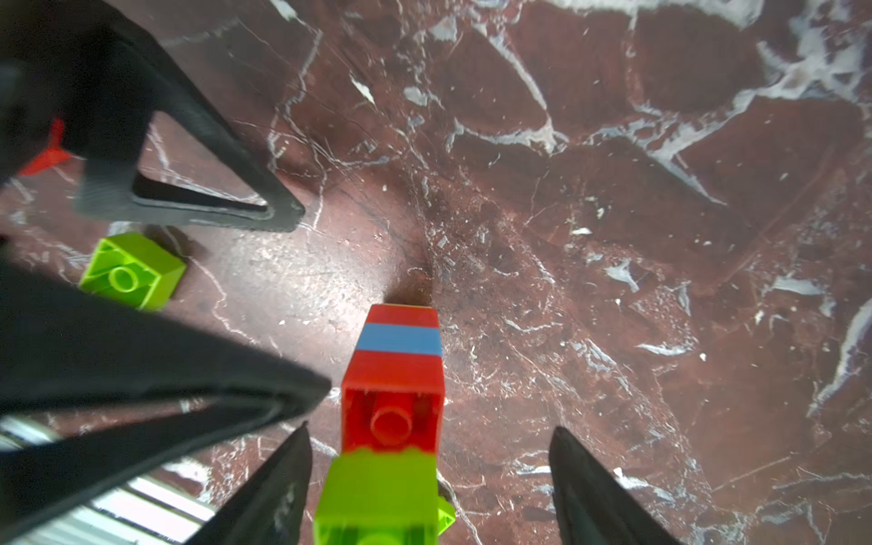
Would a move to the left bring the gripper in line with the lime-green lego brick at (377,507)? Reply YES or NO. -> YES.
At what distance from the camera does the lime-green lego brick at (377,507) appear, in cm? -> Around 8.1 cm.
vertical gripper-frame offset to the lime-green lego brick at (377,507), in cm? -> Down 0.2 cm.
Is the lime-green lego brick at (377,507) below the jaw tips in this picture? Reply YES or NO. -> YES.
